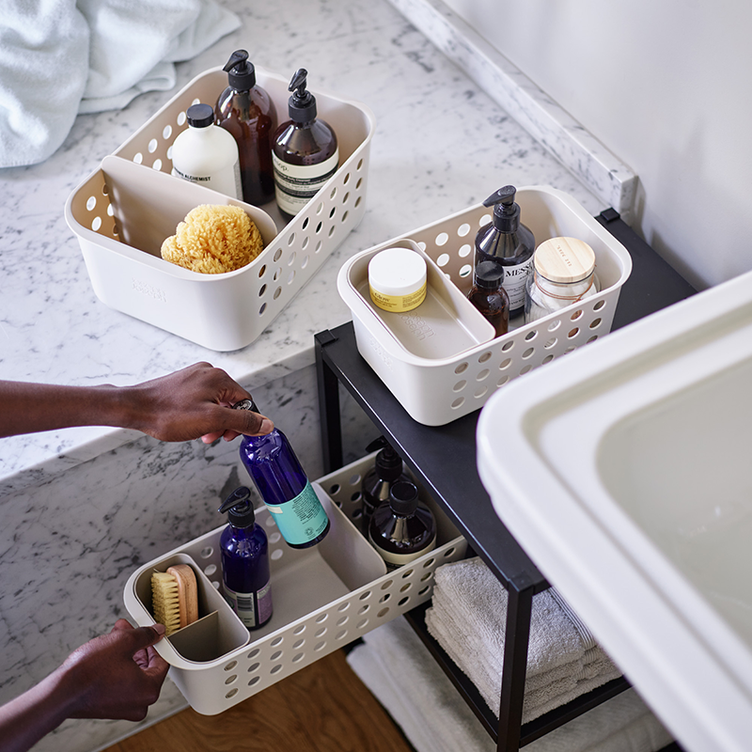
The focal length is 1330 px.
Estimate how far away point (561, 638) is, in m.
1.53
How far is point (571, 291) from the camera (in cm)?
142.6
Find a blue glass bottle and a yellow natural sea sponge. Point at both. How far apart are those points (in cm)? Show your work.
Blue glass bottle: at (284, 486), depth ≈ 149.8 cm
Yellow natural sea sponge: at (213, 240), depth ≈ 150.1 cm
Gap across the image ≈ 28.9 cm
Depth gap = 150.1 − 149.8 = 0.3 cm
Distance = √(gap across the image² + depth gap²) = √(28.9² + 0.3²) = 28.9 cm
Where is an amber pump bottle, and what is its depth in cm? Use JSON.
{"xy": [248, 127], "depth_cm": 163.7}
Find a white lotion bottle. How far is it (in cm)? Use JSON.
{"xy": [207, 153], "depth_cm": 158.3}
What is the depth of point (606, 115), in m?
1.68
